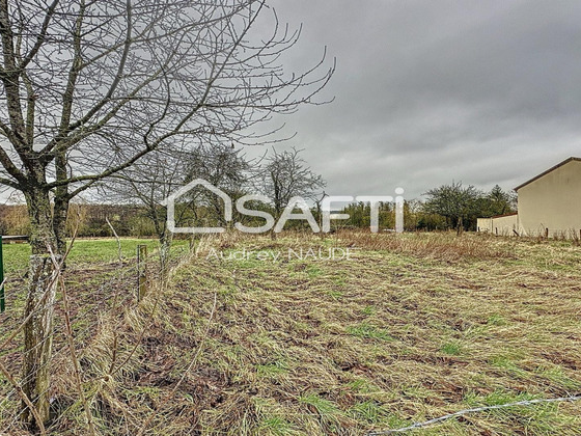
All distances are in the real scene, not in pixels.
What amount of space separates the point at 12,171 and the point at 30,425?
1.54 m

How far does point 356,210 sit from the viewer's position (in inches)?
717

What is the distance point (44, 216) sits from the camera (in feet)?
6.02

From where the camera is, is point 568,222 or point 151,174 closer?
point 151,174

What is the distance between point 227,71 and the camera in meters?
2.05

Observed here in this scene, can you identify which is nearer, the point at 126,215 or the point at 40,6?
the point at 40,6

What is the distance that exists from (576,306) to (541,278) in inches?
73.0

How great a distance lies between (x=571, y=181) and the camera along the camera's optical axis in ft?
51.6

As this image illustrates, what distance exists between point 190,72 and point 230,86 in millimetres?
312

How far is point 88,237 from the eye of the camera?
1528 centimetres

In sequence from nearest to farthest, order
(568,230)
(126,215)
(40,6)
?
(40,6), (126,215), (568,230)

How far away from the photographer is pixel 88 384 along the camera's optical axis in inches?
86.3

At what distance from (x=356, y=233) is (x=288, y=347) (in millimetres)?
8773

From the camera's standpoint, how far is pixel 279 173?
1380 centimetres

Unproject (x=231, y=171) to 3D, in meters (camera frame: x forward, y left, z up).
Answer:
(2.90, 0.57, 0.44)

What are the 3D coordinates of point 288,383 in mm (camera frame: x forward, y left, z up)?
(2430, 18, -1326)

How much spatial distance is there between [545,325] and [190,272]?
531 centimetres

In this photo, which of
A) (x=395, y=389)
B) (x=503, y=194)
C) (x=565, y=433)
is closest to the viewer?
(x=565, y=433)

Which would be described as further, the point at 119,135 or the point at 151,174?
the point at 151,174

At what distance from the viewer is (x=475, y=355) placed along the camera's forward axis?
2.86 m

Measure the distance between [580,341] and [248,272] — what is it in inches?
189

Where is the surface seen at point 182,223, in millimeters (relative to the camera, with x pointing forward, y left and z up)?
(8560, 3109, -166)

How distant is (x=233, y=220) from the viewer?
11.3 meters
